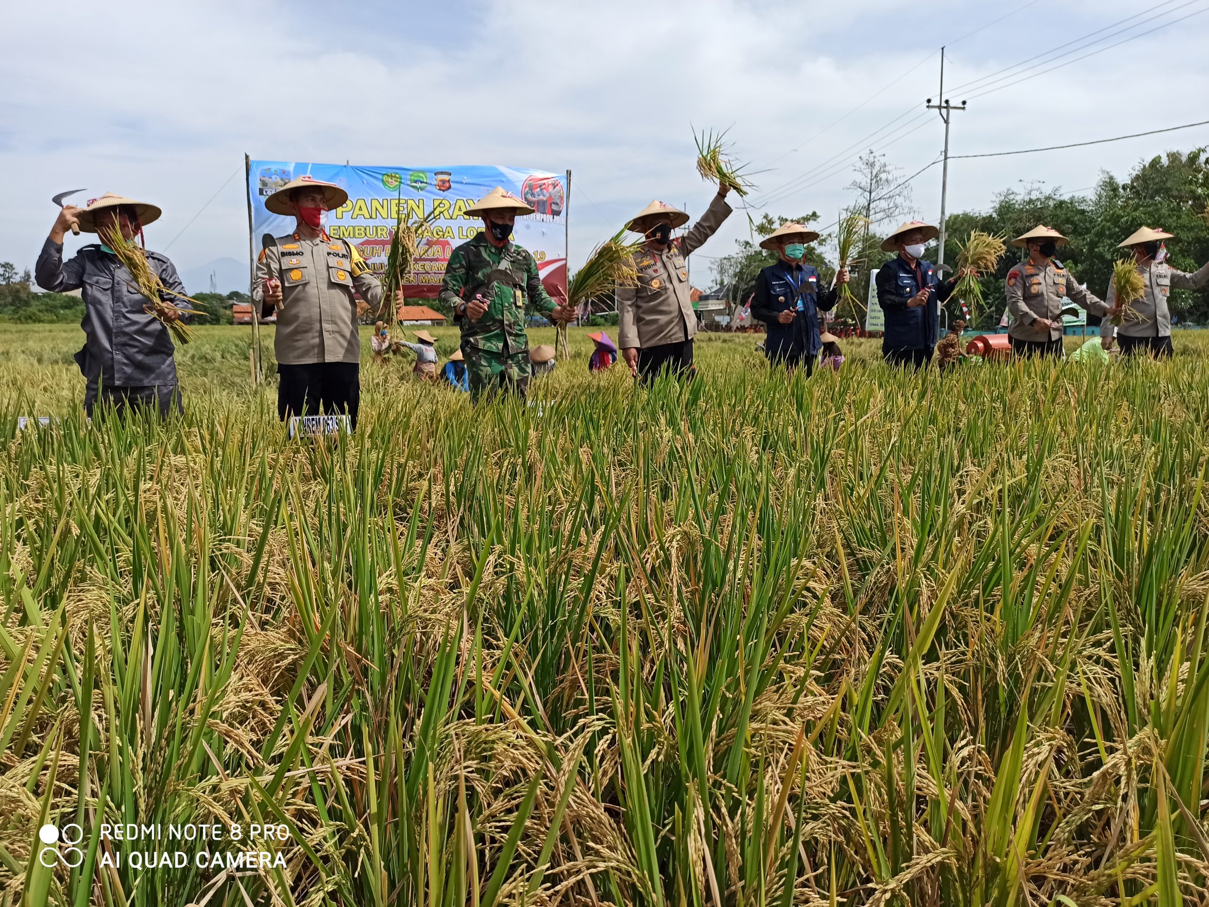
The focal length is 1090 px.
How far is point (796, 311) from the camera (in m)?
6.96
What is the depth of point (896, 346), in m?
7.18
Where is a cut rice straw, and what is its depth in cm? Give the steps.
Location: (150, 285)
Endpoints: (103, 226), (191, 338)
Apparent size = √((191 - 103)² + (338 - 226)²) = 142 px
True size ≈ 63.7 cm
Depth = focal length · true size / apparent size = 1090 · 63.7 / 142 = 489.0 cm
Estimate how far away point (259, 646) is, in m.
2.44
